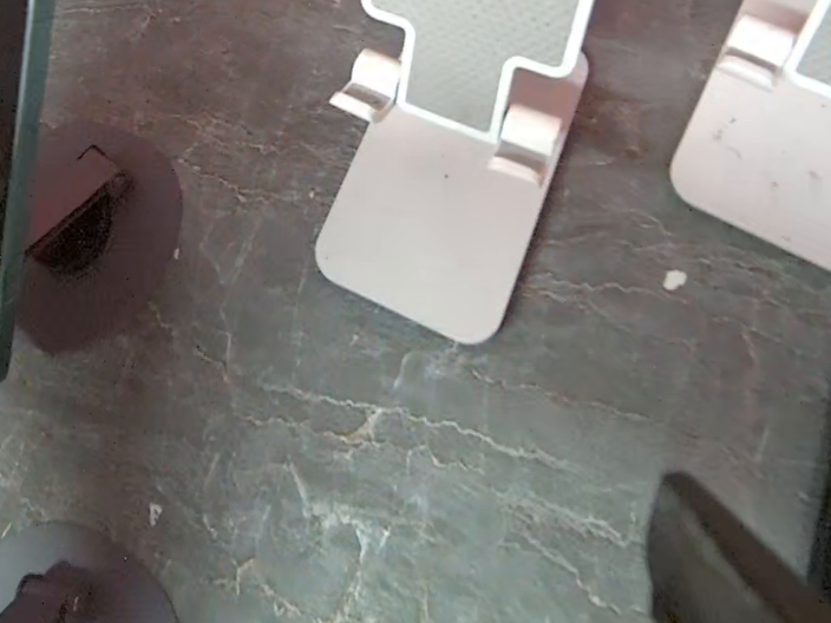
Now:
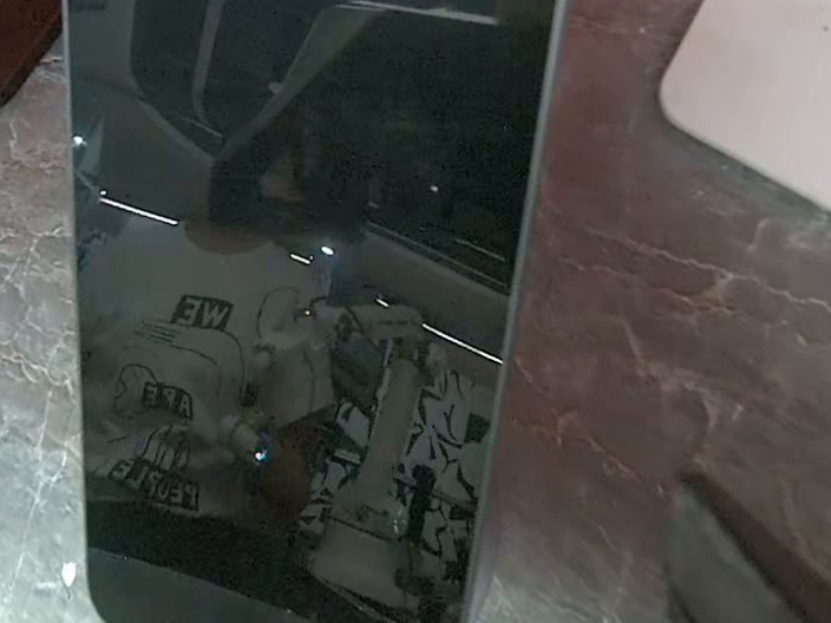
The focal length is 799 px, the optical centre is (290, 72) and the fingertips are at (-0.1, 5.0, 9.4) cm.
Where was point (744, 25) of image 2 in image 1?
[384, 181]
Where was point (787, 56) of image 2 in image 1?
[416, 205]
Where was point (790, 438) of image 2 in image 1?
[427, 555]
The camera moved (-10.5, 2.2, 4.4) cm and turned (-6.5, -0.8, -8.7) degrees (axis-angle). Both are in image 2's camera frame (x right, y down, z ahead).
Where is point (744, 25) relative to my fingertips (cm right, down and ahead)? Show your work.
In image 1: (384, 181)
Lens distortion: small
Corrected for the turn = (384, 181) rotated by (6.5, 0.8, 8.7) degrees = (384, 104)
Disparity in x = 384 - 744 = -360 px
Pixels from centre = 384 - 290 = 94 px
Depth = (focal length * move right - pixels from centre * move ahead) / disparity = (799 * (-10.5) - 94 * 4.4) / (-360) = (-8389.5 - 413.6) / (-360) = -8803.1 / (-360) = 24.5 cm
Right of the camera = (x - centre x) * depth / focal length = (744 - 290) * 24.5 / 799 = 13.9 cm
Down from the camera = (y - centre y) * depth / focal length = (25 - 72) * 24.5 / 799 = -1.4 cm
Offset = (right, down, depth) - fingertips = (13.9, -1.4, 24.5) - (-0.1, 5.0, 9.4) = (14.0, -6.4, 15.1) cm
Between the fingers? no
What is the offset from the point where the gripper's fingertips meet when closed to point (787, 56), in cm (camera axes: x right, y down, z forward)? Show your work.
In image 1: (416, 205)
Lens distortion: small
Corrected for the turn = (416, 205) rotated by (6.5, 0.8, 8.7) degrees = (411, 132)
Disparity in x = 411 - 787 = -376 px
Pixels from centre = 411 - 290 = 121 px
Depth = (focal length * move right - pixels from centre * move ahead) / disparity = (799 * (-10.5) - 121 * 4.4) / (-376) = (-8389.5 - 532.4) / (-376) = -8921.9 / (-376) = 23.7 cm
Right of the camera = (x - centre x) * depth / focal length = (787 - 290) * 23.7 / 799 = 14.7 cm
Down from the camera = (y - centre y) * depth / focal length = (56 - 72) * 23.7 / 799 = -0.5 cm
Offset = (right, down, depth) - fingertips = (14.7, -0.5, 23.7) - (-0.1, 5.0, 9.4) = (14.8, -5.5, 14.3) cm
Between the fingers? no
